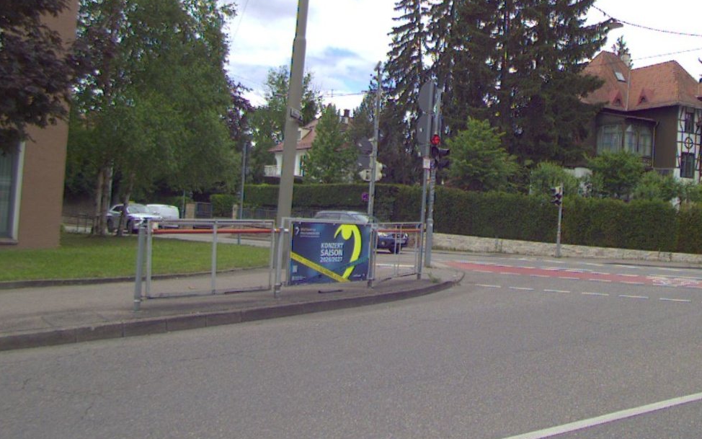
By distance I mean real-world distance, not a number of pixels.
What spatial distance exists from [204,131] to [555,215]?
17.7 m

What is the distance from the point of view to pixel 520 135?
152 ft

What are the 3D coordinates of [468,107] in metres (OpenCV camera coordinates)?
(7.60, -6.99, 45.23)

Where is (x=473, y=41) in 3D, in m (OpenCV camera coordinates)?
(8.03, -11.16, 45.51)

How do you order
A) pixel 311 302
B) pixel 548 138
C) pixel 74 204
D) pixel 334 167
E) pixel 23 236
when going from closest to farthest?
1. pixel 311 302
2. pixel 23 236
3. pixel 548 138
4. pixel 334 167
5. pixel 74 204

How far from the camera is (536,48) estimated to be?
45255 millimetres

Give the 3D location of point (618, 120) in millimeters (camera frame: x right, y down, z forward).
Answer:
(21889, -7767, 56508)

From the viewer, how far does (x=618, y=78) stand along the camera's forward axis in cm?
6259

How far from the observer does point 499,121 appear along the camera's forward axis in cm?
4480

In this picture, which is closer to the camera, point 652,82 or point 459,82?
point 459,82

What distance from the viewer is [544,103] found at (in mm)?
46069

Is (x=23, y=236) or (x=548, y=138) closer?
(x=23, y=236)

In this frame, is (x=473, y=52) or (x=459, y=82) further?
(x=459, y=82)

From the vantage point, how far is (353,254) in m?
11.4

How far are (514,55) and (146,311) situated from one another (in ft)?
132

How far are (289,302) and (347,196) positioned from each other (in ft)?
101

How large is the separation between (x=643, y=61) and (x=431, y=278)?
5730cm

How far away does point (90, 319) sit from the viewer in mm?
8364

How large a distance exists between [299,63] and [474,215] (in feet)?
75.9

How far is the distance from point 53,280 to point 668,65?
58.9 metres

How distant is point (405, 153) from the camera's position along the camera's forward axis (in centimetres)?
6282

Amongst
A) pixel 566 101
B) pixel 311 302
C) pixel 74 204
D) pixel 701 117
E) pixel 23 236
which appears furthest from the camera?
pixel 74 204

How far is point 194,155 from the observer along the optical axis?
23.5m
